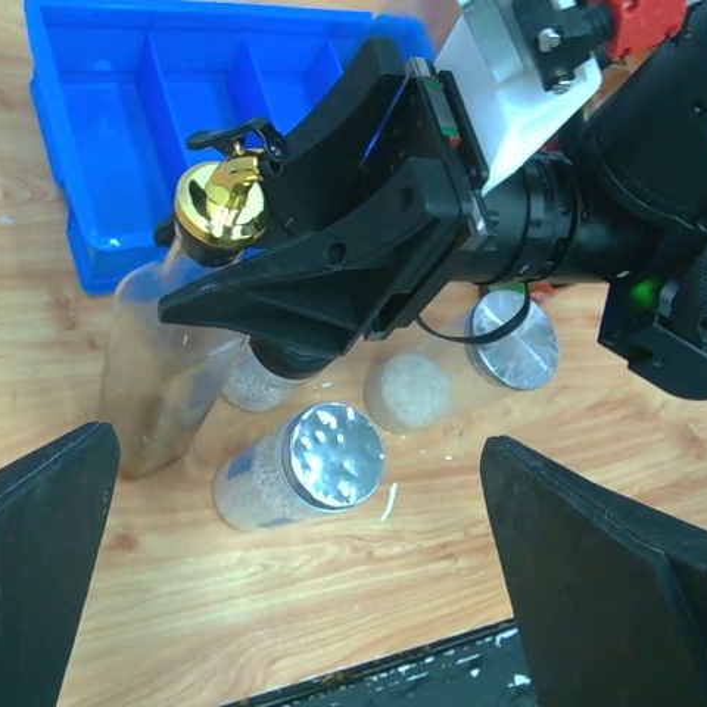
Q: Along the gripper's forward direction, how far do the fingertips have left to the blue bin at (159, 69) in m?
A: 0.402
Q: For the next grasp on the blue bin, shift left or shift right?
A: left
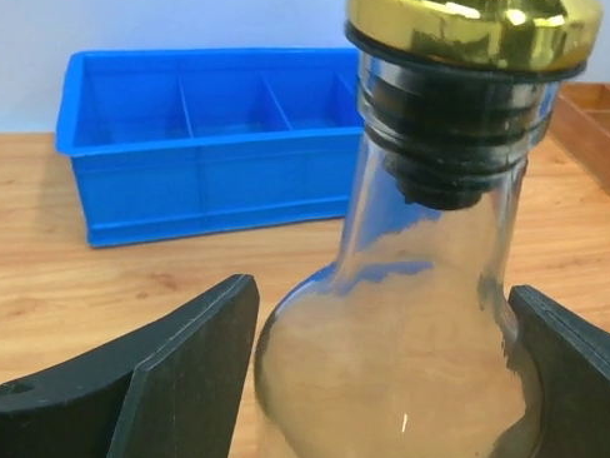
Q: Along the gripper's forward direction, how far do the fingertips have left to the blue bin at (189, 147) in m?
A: 0.204
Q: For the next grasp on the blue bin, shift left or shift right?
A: left
